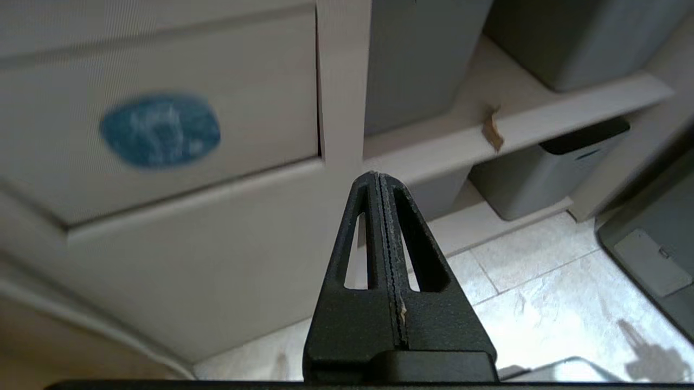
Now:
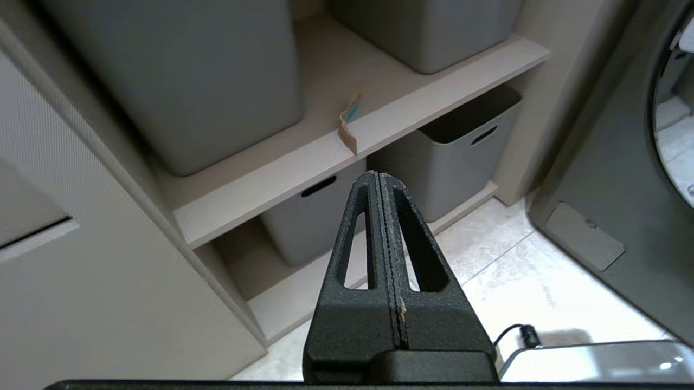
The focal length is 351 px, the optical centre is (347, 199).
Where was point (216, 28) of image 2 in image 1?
[436, 31]
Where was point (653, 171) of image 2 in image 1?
out of view
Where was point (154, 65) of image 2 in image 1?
[384, 52]
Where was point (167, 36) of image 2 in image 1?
[404, 32]
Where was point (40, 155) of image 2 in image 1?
[340, 111]
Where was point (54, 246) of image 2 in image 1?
[303, 177]
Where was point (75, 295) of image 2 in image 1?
[287, 216]
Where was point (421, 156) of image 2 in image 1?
[525, 162]
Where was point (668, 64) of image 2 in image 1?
out of view
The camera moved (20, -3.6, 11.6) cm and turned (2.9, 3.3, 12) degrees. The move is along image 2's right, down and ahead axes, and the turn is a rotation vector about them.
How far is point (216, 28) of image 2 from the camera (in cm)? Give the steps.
Same point in image 1: (436, 31)
Lens distortion: small
With the camera's turn undone = (436, 31) rotated by (-2.9, -3.3, -12) degrees = (379, 42)
Disparity in x = 379 - 216 = 163 px
Pixels from centre = 379 - 347 = 32 px
Depth = (focal length * move right - pixels from centre * move ahead) / disparity = (351 * 20 - 32 * 11.6) / 163 = (7020 - 371.2) / 163 = 6648.8 / 163 = 40.8 cm
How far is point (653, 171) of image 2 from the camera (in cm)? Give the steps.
Same point in image 1: out of view, so can't triangulate
Estimated depth ≈ 60.4 cm
